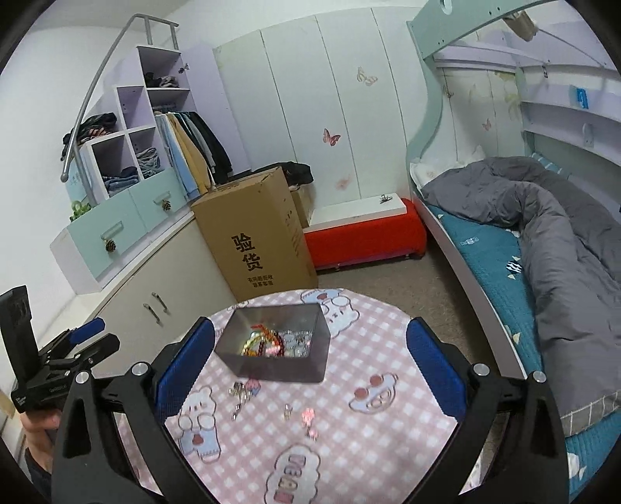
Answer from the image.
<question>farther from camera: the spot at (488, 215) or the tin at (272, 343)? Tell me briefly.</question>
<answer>The spot at (488, 215) lies farther out.</answer>
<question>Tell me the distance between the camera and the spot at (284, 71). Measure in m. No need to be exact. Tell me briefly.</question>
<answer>The depth is 1.3 m.</answer>
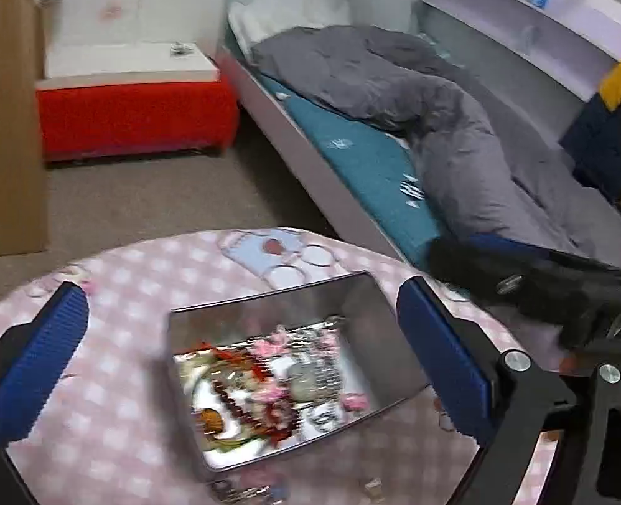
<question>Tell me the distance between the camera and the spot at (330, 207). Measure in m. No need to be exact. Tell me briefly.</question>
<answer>The depth is 1.1 m.</answer>
